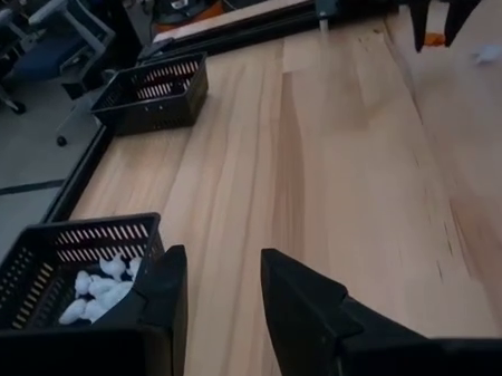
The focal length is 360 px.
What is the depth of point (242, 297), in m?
0.278
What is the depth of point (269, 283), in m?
0.095
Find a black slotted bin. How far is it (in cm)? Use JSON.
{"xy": [171, 102], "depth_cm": 44.9}
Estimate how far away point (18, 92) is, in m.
3.558
